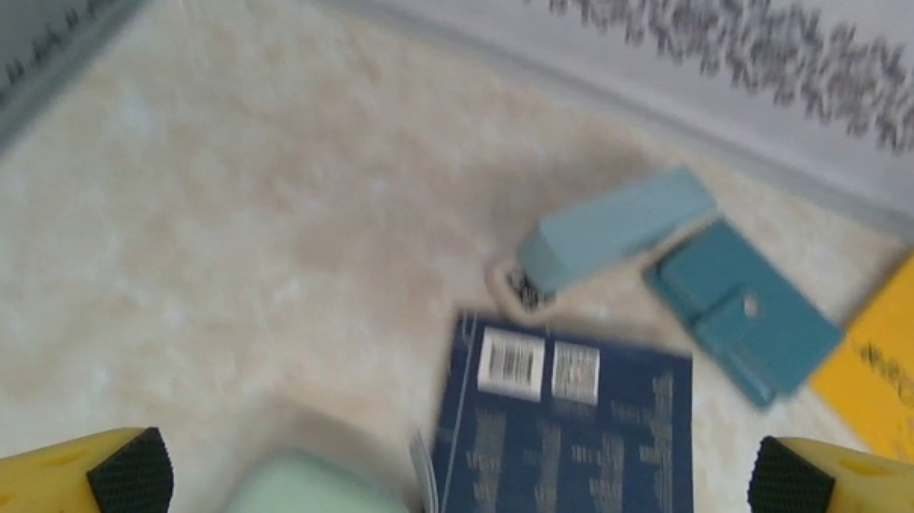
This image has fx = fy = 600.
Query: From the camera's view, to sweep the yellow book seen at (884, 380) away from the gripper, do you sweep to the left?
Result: no
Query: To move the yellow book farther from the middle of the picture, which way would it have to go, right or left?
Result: right
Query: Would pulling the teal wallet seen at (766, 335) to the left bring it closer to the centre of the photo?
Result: yes
